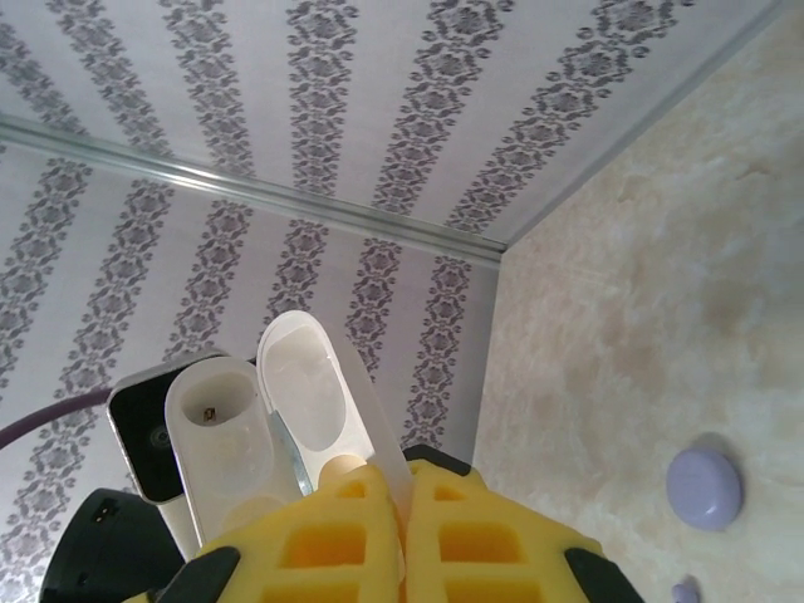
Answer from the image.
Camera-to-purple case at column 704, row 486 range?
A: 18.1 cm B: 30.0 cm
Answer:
B
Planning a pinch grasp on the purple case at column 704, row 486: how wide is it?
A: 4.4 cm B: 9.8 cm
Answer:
A
